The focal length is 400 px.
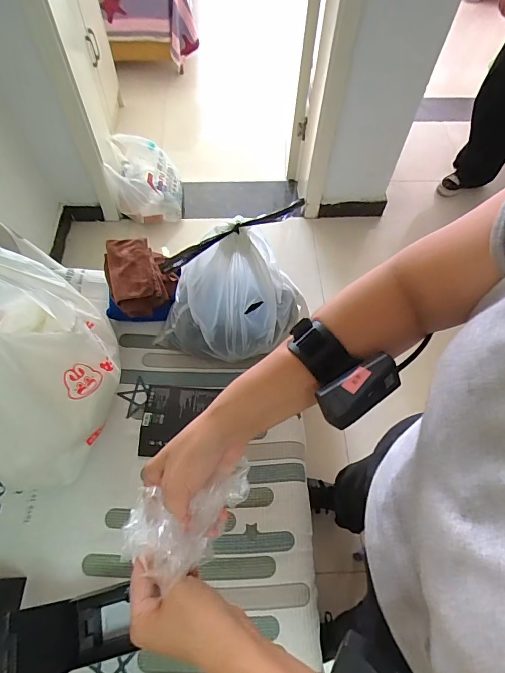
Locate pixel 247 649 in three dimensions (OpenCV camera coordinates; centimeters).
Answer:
(-0.4, 21.9, 27.8)

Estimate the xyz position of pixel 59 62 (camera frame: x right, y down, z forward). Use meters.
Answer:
(-0.559, -0.795, 1.159)

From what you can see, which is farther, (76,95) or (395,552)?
(76,95)

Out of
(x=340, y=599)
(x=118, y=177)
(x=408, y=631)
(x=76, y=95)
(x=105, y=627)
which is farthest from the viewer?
(x=118, y=177)

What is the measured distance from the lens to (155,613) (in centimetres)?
30.0

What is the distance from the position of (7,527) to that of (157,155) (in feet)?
4.744

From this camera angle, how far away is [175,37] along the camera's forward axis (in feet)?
6.647

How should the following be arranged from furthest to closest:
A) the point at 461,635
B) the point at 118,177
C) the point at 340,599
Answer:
the point at 118,177 → the point at 340,599 → the point at 461,635

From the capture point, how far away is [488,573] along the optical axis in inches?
8.02

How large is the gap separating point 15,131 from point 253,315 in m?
1.176

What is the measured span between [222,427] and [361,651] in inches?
6.99

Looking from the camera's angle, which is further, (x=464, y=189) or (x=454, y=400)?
(x=464, y=189)

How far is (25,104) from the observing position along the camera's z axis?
1.274 meters

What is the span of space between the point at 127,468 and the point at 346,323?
668 millimetres

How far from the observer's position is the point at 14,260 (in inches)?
27.35

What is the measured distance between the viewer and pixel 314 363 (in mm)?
336

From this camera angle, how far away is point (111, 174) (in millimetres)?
1504

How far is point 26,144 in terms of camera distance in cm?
140.6

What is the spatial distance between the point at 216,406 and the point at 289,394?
0.064 meters

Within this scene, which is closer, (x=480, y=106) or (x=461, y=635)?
(x=461, y=635)

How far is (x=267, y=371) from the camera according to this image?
0.342 m

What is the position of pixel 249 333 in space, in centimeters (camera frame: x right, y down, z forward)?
(-0.7, -0.7, 85.4)

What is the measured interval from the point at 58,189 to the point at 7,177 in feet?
0.638
